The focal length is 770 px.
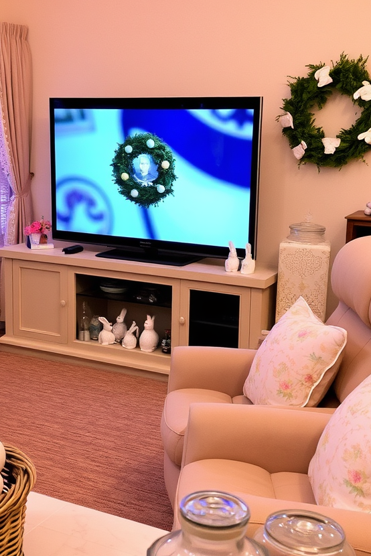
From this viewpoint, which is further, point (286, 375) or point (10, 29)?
point (10, 29)

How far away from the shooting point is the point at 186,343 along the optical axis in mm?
4678

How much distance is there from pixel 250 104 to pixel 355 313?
6.27 ft

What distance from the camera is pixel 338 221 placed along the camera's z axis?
15.3 ft

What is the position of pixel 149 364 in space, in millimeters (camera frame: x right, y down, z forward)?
(-225, 541, 4811)

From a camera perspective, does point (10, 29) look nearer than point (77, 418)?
No

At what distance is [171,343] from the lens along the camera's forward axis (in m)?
4.76

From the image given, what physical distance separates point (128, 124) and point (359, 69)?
4.70ft

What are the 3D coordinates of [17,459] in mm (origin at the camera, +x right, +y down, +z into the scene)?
(-311, 335, 1408)

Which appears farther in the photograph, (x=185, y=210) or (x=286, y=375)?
(x=185, y=210)

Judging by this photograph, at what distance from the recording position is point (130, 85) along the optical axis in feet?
16.9

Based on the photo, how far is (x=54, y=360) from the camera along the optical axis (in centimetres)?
509

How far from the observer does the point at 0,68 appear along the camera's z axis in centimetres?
526

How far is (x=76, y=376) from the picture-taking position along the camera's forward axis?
4.79 meters

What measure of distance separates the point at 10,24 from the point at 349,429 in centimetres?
427

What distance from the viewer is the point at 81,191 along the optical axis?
5156mm

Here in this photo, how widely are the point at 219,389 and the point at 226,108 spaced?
1996mm

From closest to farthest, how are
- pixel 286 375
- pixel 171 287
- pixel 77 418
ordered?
pixel 286 375, pixel 77 418, pixel 171 287

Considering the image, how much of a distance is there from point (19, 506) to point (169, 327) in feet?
12.5

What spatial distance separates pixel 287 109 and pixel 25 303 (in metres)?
2.13

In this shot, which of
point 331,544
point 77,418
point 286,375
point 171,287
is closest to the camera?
point 331,544

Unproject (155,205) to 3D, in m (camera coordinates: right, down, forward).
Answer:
(-0.20, -0.46, 4.90)

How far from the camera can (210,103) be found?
4572mm
